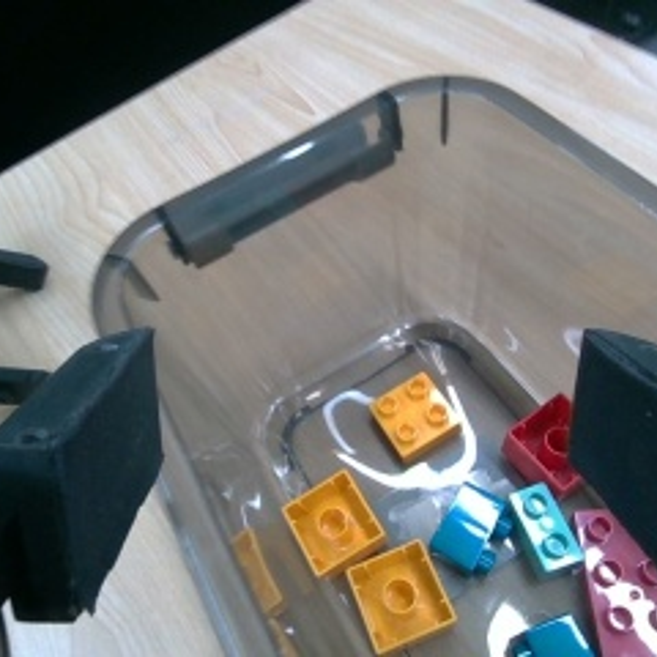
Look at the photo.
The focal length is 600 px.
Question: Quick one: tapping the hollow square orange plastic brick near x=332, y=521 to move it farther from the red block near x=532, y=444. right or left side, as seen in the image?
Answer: right

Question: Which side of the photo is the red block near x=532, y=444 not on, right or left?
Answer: left

